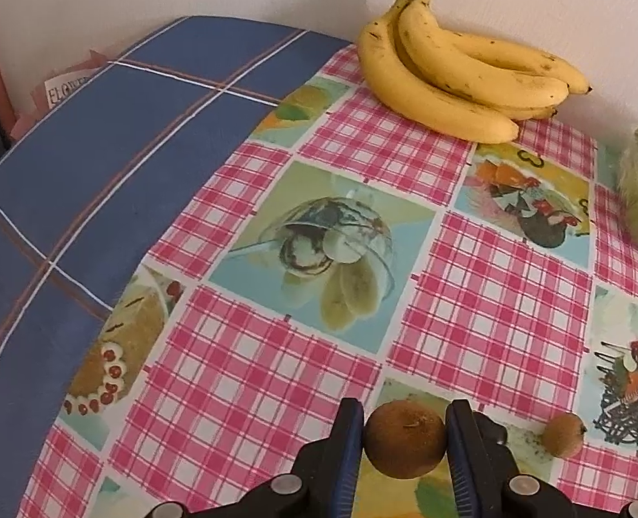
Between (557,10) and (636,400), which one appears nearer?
(636,400)

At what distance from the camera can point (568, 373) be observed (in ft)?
0.677

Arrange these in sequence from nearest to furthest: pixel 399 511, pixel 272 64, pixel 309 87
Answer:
pixel 399 511
pixel 309 87
pixel 272 64

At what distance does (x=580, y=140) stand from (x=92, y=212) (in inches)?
18.20

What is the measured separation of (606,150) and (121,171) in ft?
1.555

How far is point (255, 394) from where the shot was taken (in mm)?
205

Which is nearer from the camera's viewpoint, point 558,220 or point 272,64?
point 558,220

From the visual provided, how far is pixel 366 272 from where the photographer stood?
24.6 cm

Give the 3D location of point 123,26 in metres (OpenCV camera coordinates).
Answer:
(-0.351, -0.396, 0.532)

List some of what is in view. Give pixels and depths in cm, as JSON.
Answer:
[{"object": "brown kiwi", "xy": [404, 440], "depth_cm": 10.0}]

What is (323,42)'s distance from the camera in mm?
414

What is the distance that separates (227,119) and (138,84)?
0.483 feet

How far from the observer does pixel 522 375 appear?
0.681ft

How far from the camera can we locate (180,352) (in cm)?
21.8

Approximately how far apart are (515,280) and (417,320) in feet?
0.255

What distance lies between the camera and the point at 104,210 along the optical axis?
0.278 meters

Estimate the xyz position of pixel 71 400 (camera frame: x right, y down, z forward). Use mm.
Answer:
(-159, 79, 200)

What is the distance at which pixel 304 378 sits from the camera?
210mm
